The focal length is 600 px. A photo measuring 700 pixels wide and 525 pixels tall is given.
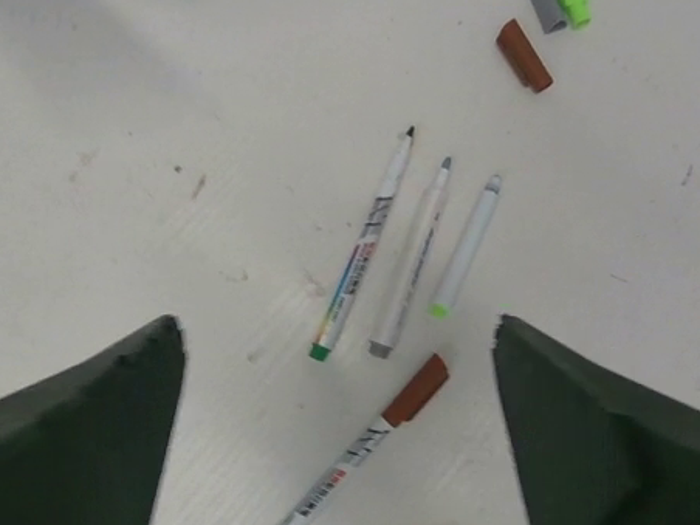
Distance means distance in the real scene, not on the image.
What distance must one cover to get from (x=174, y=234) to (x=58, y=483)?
25.2 cm

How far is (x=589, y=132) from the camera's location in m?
0.327

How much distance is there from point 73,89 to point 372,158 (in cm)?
17.8

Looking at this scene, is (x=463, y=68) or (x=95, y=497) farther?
(x=463, y=68)

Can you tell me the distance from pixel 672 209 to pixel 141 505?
0.985 feet

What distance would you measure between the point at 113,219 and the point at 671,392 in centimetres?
30.9

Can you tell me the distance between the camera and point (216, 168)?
334 mm

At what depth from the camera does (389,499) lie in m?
0.304

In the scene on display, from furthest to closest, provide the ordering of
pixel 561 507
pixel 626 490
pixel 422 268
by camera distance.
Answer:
pixel 422 268 → pixel 561 507 → pixel 626 490

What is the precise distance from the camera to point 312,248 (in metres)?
0.325

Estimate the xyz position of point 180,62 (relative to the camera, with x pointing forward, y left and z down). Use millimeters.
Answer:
(344, 98, -115)

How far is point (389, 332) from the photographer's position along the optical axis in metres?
0.308

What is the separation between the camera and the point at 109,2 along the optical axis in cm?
35.2

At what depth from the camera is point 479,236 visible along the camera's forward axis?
1.039 feet

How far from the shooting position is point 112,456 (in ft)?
0.351

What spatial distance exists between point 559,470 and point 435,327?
20.4 centimetres

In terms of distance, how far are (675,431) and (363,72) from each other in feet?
0.956

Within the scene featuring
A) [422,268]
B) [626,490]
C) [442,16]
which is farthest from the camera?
[442,16]

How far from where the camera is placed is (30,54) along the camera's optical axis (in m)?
0.349

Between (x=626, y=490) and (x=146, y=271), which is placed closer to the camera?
(x=626, y=490)

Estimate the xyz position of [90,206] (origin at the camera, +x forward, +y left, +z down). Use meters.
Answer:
(0.334, 0.145, -0.031)

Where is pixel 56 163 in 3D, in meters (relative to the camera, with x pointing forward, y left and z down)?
(0.339, 0.167, -0.056)

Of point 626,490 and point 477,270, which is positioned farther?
point 477,270
